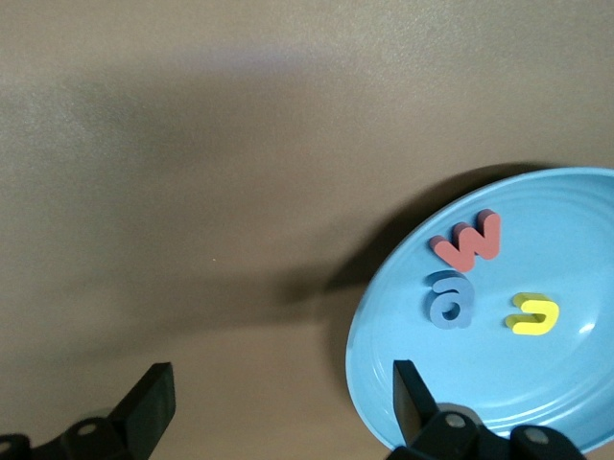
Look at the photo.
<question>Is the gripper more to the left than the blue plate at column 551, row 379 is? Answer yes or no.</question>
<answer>Yes</answer>
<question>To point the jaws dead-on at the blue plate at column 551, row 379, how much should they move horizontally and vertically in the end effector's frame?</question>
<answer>164 millimetres to the right; 41 millimetres down.</answer>
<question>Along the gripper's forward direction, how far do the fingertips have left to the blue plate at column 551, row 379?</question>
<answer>Roughly 62 millimetres.</answer>
